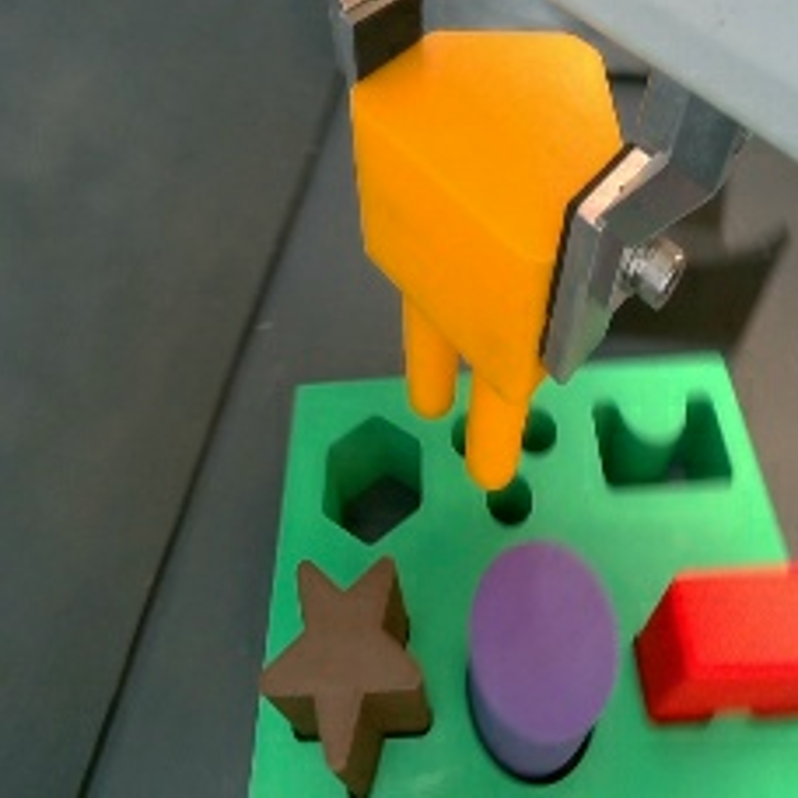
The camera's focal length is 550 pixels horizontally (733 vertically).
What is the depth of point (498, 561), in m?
0.195
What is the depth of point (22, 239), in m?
0.288
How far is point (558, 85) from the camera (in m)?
0.141
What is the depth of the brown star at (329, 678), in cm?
17.9
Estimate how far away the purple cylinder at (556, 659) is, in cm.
18.0
